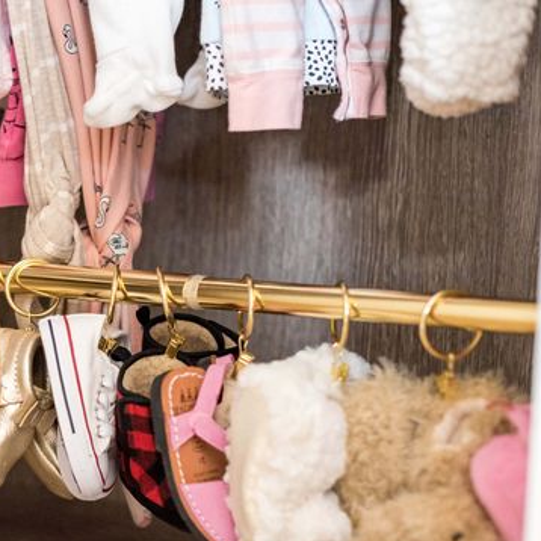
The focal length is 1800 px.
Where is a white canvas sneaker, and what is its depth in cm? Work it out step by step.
Pixel: (82, 402)
Endpoints: (71, 315), (95, 499)
Size in pixels = √((95 − 71)² + (499 − 315)²) = 186 px
Actual size ≈ 11.6 cm
Depth = focal length × actual size / size in pixels = 1800 × 11.6 / 186 = 112.3 cm
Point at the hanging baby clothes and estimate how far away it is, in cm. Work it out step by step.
Pixel: (9, 150)
Endpoints: (3, 207), (12, 47)
Size in pixels = √((12 − 3)² + (207 − 47)²) = 160 px
Actual size ≈ 11.3 cm
Depth = focal length × actual size / size in pixels = 1800 × 11.3 / 160 = 127.1 cm
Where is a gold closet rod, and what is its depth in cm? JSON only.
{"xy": [82, 286], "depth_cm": 117.1}
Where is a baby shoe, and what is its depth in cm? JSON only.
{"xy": [195, 449], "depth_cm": 108.8}
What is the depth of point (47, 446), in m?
1.160
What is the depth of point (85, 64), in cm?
121.8
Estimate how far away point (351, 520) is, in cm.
105.6
